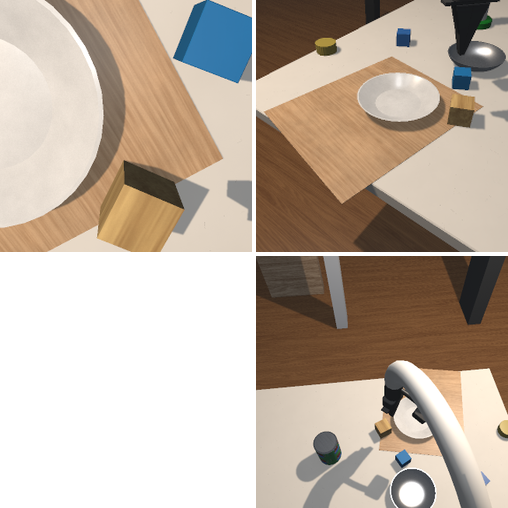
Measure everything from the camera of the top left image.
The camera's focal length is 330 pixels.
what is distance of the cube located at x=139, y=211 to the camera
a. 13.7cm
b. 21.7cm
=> b
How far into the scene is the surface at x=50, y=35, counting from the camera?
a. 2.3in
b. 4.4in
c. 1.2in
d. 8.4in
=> d
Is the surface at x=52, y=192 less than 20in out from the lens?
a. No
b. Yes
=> b
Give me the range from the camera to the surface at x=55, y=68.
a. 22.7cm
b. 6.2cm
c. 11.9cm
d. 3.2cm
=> a
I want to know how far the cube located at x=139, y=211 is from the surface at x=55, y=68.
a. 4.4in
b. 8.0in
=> a
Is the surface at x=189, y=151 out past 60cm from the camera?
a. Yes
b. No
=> b
